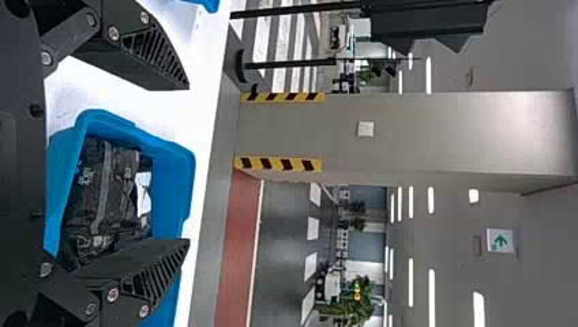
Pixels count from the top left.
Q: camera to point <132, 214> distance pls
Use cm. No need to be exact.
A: It's roughly 42cm from the lens.
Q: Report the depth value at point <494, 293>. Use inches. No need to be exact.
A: 133in, roughly.
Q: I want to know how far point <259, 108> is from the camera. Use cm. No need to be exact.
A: Maybe 277cm.
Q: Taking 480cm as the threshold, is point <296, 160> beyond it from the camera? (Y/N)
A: N
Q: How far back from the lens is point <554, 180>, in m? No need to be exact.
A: Roughly 2.23m.
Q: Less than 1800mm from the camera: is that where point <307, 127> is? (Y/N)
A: N
